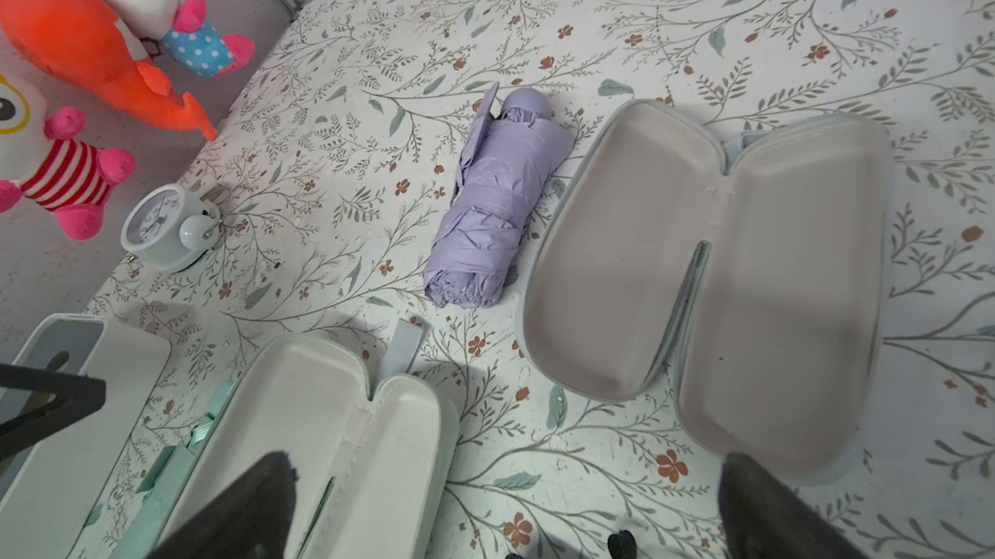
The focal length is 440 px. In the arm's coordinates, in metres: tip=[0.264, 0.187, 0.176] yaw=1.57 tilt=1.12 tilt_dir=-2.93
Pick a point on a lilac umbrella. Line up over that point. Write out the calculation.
Lilac umbrella: pixel (514, 151)
Where the gripper would land: (641, 529)
Gap right in the picture ~ -0.045 m
Gap up in the picture ~ 0.215 m
Picture right, in the arm's axes = (cos(yaw), sin(yaw)) = (cos(1.57), sin(1.57)) = (0.001, 1.000)
Picture up, in the arm's axes = (-sin(yaw), cos(yaw)) = (-1.000, 0.001)
Move = gap right * picture right + gap up * picture up = -0.045 * (0.001, 1.000) + 0.215 * (-1.000, 0.001) = (-0.215, -0.045) m
New position = tip + move = (0.264, 0.187) + (-0.215, -0.045) = (0.049, 0.142) m
Length of the move = sqrt((-0.215)**2 + (-0.045)**2) = 0.220 m
Lined up already (within 0.02 m)? 0.220 >= 0.02, so no
